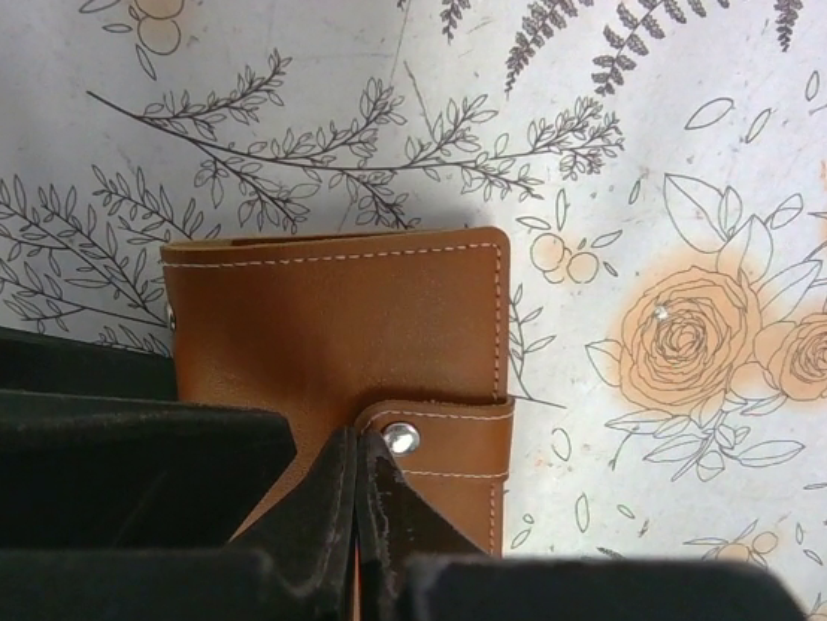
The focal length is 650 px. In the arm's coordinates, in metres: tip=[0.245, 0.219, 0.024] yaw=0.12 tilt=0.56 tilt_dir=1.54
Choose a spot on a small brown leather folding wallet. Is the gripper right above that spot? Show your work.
Small brown leather folding wallet: pixel (339, 329)
Where the gripper would land: (351, 409)
Gap right in the picture: about -0.004 m
Gap up in the picture: about 0.027 m
Picture right, in the arm's axes = (cos(yaw), sin(yaw)) = (cos(0.12), sin(0.12)) = (0.993, 0.120)
Picture up, in the arm's axes = (-sin(yaw), cos(yaw)) = (-0.120, 0.993)
Move = gap right * picture right + gap up * picture up = -0.004 * (0.993, 0.120) + 0.027 * (-0.120, 0.993) = (-0.007, 0.026) m
Goal = tip + move = (0.245, 0.219) + (-0.007, 0.026) = (0.238, 0.245) m
Distance to move = sqrt((-0.007)^2 + 0.026^2) = 0.027 m
Lined up (within 0.02 m)? 0.027 >= 0.02, so no
